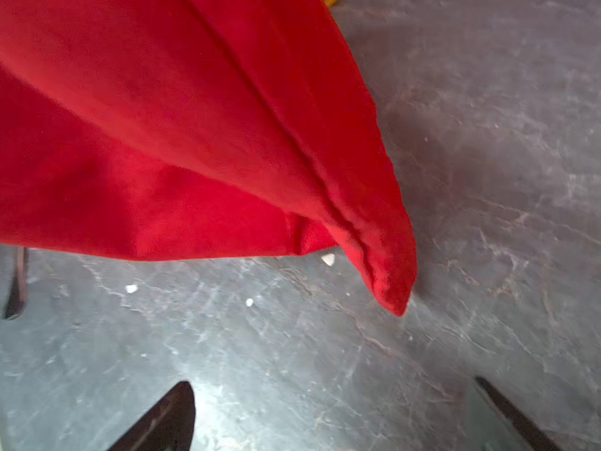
| the spot at pixel <568, 293> camera distance | 6.9 in |
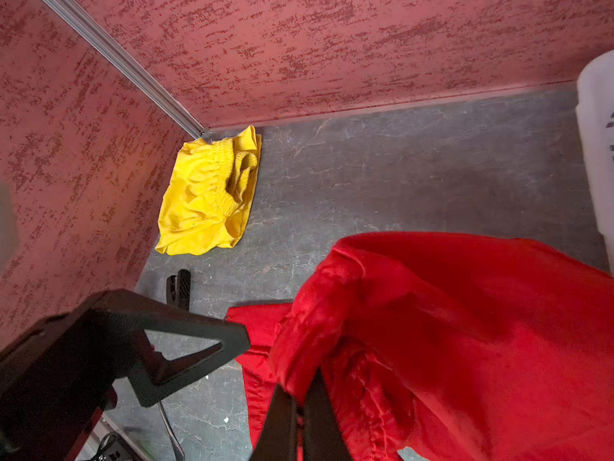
| the spot at pixel <548, 148> camera distance | 15.2 in |
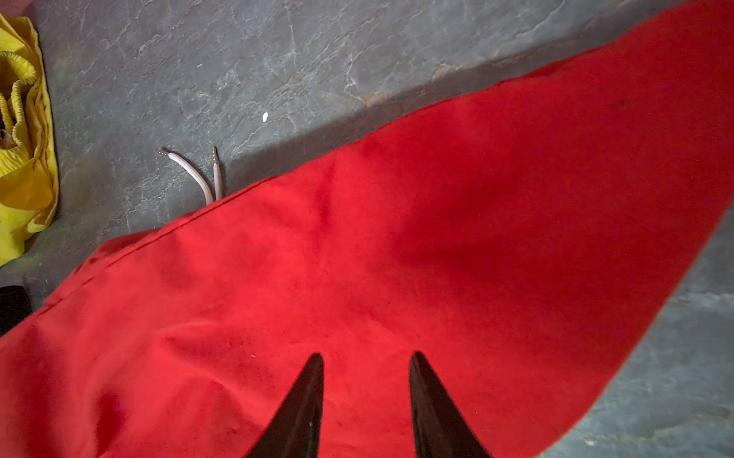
| the spot at pixel <120, 196> camera distance | 11.6 in |
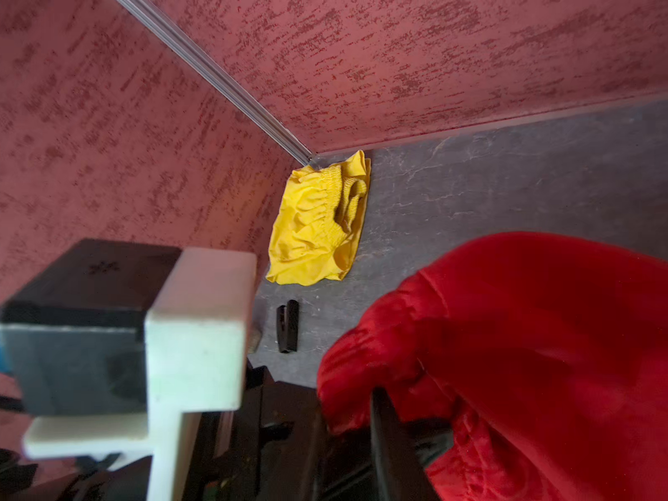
| the spot at pixel <584, 73> camera distance | 15.1 in |
